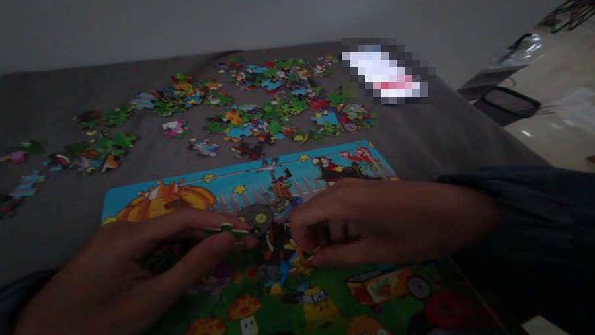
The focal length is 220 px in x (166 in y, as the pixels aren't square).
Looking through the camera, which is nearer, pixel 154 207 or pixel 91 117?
pixel 154 207

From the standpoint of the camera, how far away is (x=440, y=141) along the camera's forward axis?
290mm

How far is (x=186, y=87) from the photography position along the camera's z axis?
0.926ft

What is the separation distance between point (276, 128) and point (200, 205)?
147 millimetres

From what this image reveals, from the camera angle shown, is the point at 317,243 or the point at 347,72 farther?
the point at 347,72

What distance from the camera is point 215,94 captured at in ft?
0.94

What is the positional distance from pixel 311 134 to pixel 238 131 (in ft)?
0.30

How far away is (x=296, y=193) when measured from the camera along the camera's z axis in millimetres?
232

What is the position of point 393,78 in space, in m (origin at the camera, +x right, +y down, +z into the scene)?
(0.152, -0.189, 0.330)

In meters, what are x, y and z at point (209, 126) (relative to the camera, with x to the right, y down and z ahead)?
(-0.113, -0.070, 0.262)

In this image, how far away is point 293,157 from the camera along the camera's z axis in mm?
254

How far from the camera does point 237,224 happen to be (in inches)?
5.86

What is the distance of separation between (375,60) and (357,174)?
10.56 inches

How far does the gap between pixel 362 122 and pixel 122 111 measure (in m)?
0.32

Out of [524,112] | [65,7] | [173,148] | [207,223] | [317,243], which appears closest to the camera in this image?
[207,223]

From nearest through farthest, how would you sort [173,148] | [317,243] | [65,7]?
[317,243], [173,148], [65,7]

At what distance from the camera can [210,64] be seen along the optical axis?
31.3 cm

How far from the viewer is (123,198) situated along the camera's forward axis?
21.0 cm

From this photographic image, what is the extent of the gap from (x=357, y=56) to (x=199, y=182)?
0.37 metres

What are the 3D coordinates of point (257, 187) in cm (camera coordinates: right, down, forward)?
(-4.3, 2.7, 23.1)

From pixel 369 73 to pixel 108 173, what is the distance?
41.1 centimetres

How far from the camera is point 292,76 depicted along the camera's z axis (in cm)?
31.9

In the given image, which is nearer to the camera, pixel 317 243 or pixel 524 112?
pixel 317 243
